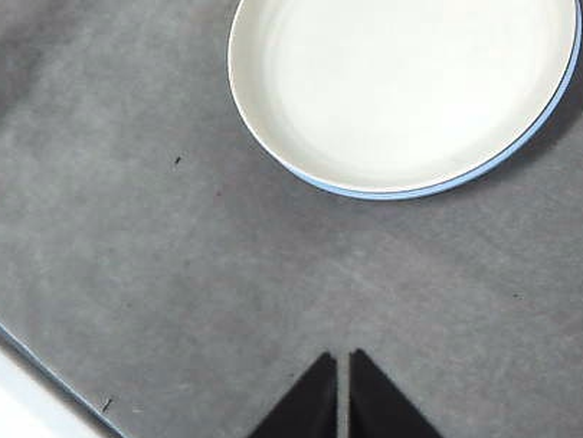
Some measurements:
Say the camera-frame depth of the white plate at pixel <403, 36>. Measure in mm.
399 millimetres
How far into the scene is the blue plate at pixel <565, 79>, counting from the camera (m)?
0.329 metres
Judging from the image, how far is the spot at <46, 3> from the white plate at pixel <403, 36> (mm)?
310 millimetres
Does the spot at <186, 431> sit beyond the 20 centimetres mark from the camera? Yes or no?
yes
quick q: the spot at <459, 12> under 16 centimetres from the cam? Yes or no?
no
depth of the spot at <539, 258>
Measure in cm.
32.7 centimetres
